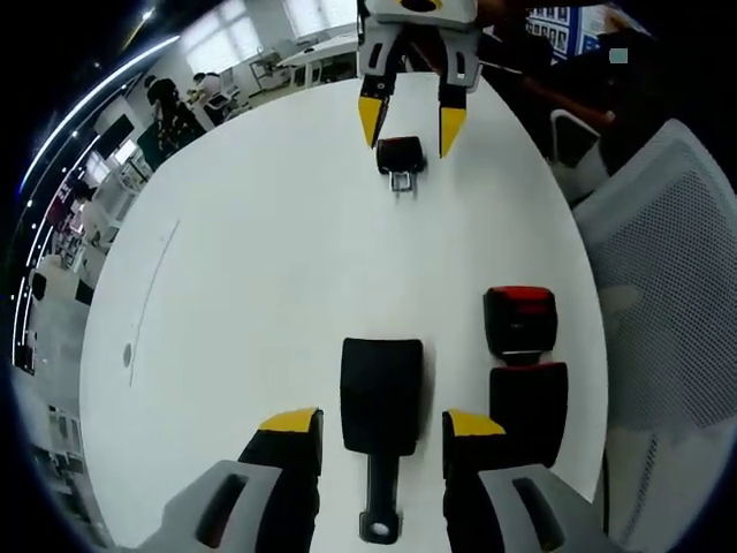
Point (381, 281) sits 193 millimetres from the camera.
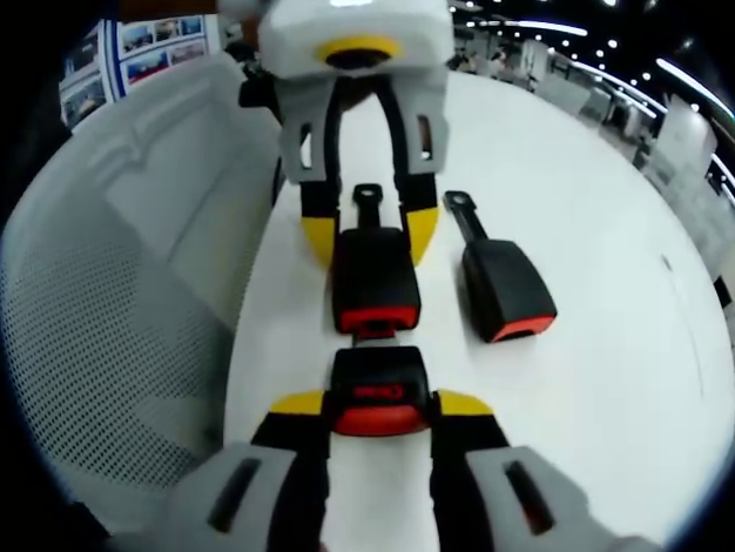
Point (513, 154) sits 308 millimetres from the camera.
